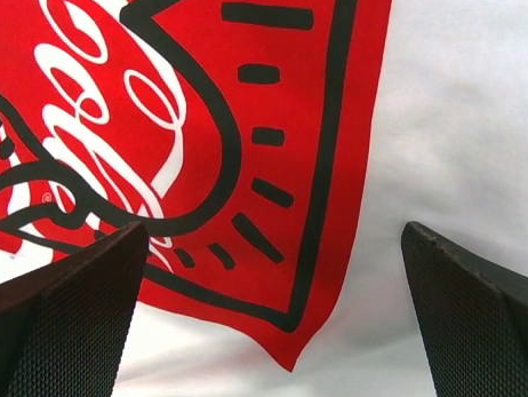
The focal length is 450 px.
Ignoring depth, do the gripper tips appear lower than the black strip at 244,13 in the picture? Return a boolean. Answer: true
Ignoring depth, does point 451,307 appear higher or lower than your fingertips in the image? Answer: lower
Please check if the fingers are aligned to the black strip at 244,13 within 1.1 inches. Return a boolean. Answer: false
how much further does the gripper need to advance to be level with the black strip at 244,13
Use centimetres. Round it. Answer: 6
